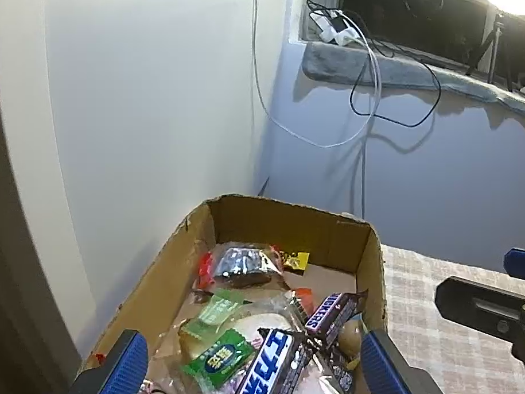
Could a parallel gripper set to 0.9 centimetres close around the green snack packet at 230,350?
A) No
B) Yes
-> A
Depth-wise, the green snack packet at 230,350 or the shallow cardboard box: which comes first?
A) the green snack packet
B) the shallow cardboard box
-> A
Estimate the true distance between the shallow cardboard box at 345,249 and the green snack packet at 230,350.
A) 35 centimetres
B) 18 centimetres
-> B
